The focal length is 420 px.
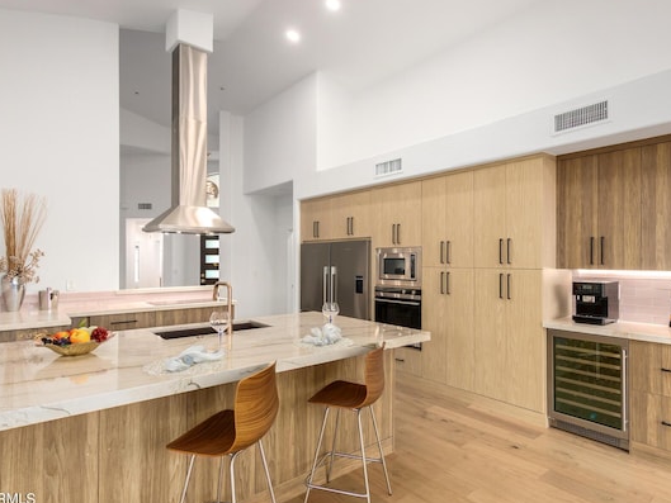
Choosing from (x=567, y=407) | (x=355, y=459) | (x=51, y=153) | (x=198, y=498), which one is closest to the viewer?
(x=198, y=498)

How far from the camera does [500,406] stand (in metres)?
3.65

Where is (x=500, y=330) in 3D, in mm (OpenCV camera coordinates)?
(1464, 697, 3678)

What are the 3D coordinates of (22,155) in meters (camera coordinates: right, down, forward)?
(-3.13, -0.97, 4.36)

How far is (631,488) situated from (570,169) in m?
2.38

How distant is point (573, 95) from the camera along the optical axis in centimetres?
364

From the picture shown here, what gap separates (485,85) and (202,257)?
7.81 meters

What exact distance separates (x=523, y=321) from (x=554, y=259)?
0.60 meters

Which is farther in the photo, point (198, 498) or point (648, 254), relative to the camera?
point (648, 254)

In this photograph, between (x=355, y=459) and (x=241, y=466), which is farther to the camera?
(x=355, y=459)

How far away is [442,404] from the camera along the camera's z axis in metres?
3.89

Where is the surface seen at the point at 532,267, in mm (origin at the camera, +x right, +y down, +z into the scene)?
(1640, 137, 3448)

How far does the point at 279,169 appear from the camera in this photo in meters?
6.45

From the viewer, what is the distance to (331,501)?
2372 mm

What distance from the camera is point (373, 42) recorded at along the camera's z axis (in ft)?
15.5

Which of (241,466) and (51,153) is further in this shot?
(51,153)

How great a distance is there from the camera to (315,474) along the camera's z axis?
8.19 feet

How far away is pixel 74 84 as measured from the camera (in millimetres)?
4594

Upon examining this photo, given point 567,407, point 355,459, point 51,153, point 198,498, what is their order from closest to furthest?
point 198,498 → point 355,459 → point 567,407 → point 51,153

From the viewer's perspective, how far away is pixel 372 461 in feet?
8.81

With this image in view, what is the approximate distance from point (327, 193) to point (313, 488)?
368 centimetres

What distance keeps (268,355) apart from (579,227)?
111 inches

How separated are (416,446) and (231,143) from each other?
6131 mm
